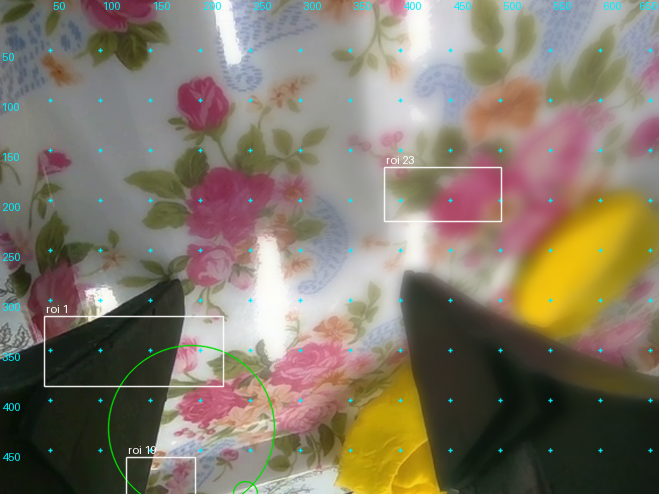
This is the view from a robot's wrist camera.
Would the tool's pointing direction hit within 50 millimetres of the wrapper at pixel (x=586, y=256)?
no
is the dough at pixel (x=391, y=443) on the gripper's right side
yes
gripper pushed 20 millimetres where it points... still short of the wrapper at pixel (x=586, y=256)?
yes
